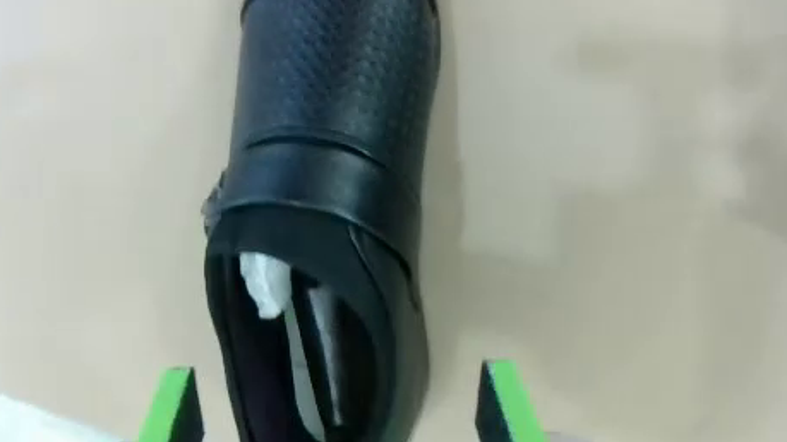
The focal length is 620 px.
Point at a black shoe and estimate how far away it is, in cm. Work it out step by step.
Pixel: (331, 131)
Edge pixels: (226, 167), (422, 175)
Size in the image = √((422 - 226)² + (175 - 167)²) = 196 px
True size ≈ 6.9 cm
Distance from the camera = focal length · true size / size in the image = 620 · 6.9 / 196 = 21.8 cm
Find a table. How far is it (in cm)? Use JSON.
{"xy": [674, 131], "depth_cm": 22.4}
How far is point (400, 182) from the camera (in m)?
0.21
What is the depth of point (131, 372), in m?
0.36
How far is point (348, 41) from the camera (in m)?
0.21
